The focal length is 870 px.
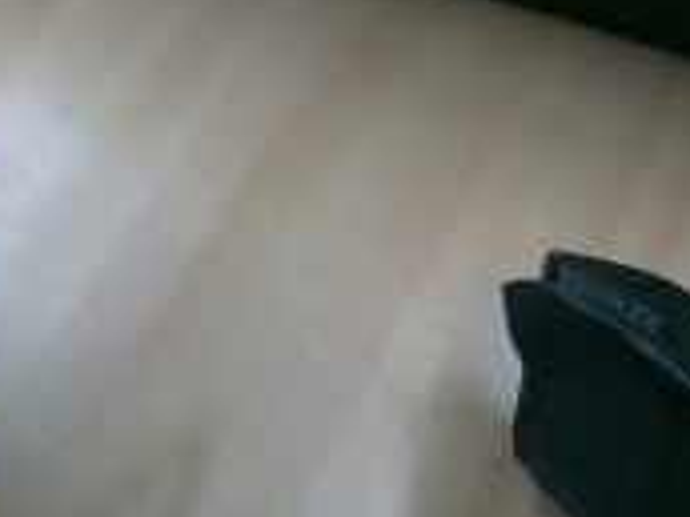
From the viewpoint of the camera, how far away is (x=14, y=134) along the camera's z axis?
0.118m

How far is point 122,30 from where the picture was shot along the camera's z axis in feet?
0.425

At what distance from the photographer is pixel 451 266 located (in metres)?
0.120

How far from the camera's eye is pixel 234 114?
12.5 centimetres

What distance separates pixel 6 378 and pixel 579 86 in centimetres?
9.2

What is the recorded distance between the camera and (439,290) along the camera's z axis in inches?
4.63

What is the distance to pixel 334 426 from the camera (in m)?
0.106

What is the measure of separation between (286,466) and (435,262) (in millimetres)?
35

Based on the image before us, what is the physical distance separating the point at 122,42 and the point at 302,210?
0.126ft

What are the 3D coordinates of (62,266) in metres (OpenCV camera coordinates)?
(-0.036, 0.001, 0.109)

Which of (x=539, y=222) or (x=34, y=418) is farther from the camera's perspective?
(x=539, y=222)

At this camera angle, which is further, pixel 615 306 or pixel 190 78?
pixel 190 78

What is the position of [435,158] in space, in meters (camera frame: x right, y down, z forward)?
(0.012, -0.014, 0.128)

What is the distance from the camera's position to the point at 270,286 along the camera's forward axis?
113 mm

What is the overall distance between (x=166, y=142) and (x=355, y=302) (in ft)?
0.114

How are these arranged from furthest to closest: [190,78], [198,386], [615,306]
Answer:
[190,78], [198,386], [615,306]

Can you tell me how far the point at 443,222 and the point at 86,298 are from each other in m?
0.049

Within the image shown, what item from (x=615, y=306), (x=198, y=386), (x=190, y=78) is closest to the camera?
(x=615, y=306)

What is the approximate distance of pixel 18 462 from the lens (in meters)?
0.096

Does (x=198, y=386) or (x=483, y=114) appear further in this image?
(x=483, y=114)

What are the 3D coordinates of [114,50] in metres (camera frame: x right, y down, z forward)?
(-0.034, -0.031, 0.127)

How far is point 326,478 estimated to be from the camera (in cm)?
10.3

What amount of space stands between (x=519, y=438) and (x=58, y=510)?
0.055 m
